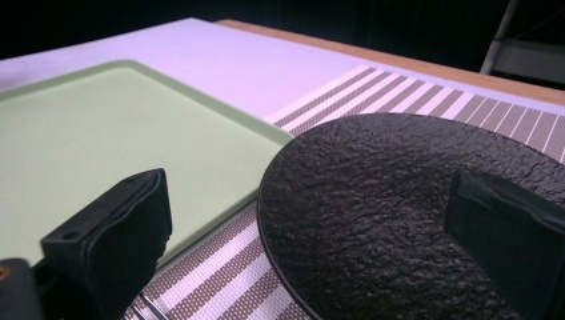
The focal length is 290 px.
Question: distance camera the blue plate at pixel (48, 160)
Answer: I don't see any blue plate in this image.

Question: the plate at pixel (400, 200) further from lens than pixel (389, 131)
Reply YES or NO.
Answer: NO

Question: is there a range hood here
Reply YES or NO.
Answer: NO

